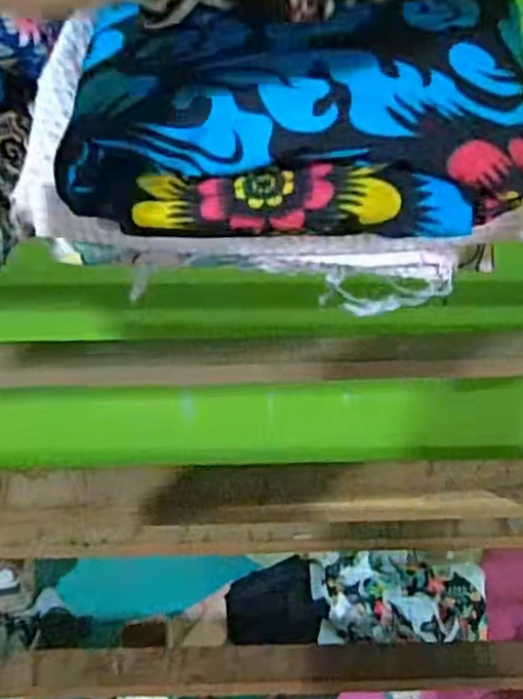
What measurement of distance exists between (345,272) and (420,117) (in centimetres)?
8.2

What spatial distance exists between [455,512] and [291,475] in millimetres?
116

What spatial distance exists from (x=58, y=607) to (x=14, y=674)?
357 millimetres

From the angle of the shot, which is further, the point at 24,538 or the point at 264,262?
the point at 24,538

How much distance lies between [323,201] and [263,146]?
0.087ft

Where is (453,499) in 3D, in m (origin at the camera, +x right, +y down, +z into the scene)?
(0.132, 0.104, 0.478)

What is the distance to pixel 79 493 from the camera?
487 mm

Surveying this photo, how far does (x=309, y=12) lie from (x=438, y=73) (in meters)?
0.05

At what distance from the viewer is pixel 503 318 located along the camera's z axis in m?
0.65

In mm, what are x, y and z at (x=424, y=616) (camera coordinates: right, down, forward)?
(199, 328, 839)

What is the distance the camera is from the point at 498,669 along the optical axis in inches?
24.30

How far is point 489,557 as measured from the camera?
2.963 ft

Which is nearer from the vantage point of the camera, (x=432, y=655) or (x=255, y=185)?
(x=255, y=185)

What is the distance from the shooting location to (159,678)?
624mm

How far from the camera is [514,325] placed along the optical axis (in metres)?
0.65

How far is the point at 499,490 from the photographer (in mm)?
480

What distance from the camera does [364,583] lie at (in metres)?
0.86

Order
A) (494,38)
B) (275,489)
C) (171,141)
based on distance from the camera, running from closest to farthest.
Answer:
1. (171,141)
2. (494,38)
3. (275,489)

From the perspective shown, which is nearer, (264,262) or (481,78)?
(481,78)

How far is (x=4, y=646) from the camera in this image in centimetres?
90.7

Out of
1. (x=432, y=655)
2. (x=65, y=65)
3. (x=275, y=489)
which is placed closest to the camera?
(x=65, y=65)

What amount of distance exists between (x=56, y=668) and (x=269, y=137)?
0.55 meters

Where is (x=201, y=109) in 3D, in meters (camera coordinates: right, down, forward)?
(-0.018, -0.074, 0.241)
